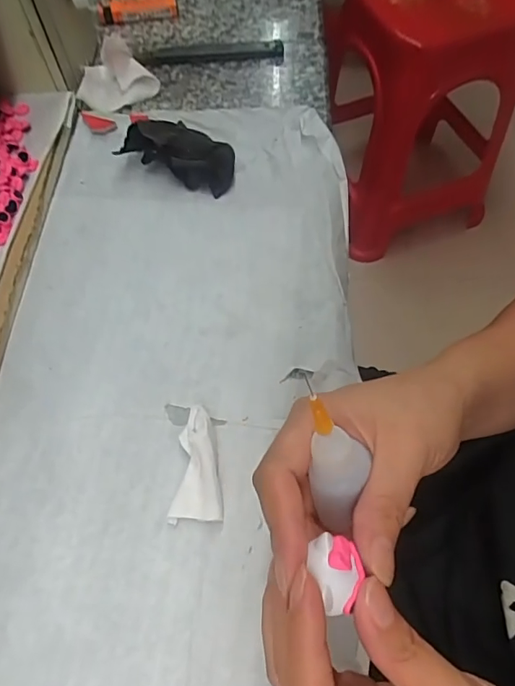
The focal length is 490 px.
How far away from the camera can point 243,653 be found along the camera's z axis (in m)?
0.231

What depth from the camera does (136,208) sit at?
15.49 inches

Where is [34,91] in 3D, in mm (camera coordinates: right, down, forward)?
(-188, -208, 436)

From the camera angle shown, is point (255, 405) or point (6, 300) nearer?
point (255, 405)

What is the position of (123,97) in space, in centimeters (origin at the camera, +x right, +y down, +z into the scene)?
(-11.8, -21.2, 45.3)

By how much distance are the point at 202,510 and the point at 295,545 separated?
122 millimetres

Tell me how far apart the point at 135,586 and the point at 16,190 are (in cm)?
29.6

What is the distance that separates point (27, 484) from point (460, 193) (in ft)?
4.435

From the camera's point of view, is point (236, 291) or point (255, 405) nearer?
point (255, 405)

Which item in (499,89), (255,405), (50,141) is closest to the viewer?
(255,405)

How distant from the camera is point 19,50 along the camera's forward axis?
16.29 inches

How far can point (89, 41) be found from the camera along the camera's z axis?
463 mm

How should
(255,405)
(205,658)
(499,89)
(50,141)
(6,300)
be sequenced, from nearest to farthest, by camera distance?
(205,658)
(255,405)
(6,300)
(50,141)
(499,89)

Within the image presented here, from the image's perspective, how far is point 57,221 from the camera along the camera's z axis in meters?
0.390

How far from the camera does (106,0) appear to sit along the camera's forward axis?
1.735 ft

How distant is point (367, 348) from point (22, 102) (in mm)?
1226

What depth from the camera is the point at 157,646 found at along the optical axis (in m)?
0.234

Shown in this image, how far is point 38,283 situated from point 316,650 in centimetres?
31.2

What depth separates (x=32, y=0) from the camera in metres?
0.385

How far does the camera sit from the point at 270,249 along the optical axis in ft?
1.207

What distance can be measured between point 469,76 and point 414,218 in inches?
13.06

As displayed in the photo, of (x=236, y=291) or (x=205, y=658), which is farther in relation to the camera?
(x=236, y=291)

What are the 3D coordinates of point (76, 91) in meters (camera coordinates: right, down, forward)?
(-0.159, -0.218, 0.456)
